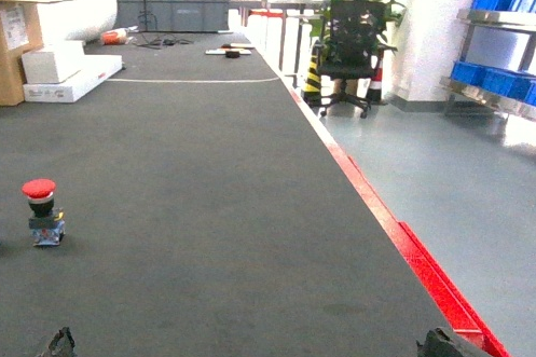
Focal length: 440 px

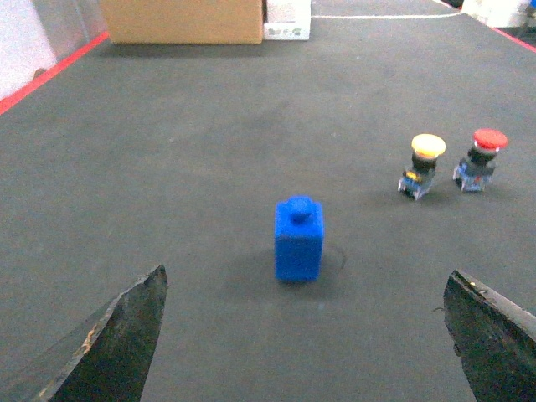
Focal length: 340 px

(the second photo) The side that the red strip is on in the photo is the left.
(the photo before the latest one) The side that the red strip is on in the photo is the right.
